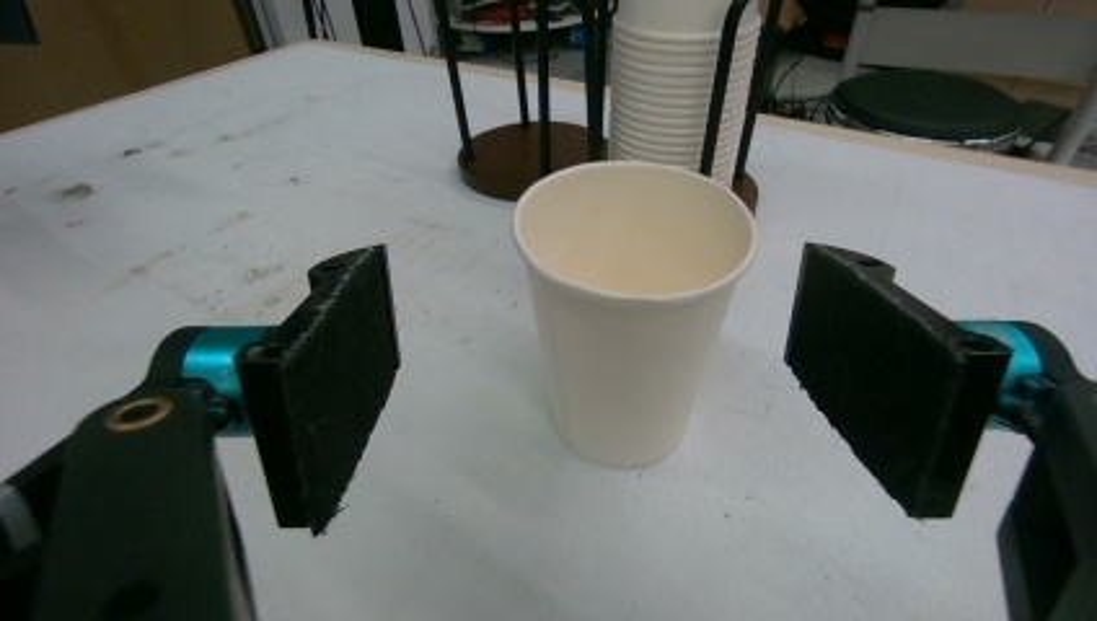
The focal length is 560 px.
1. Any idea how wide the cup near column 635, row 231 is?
0.059 metres
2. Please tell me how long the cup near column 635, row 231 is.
0.102 metres
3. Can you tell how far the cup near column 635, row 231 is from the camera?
0.206 metres
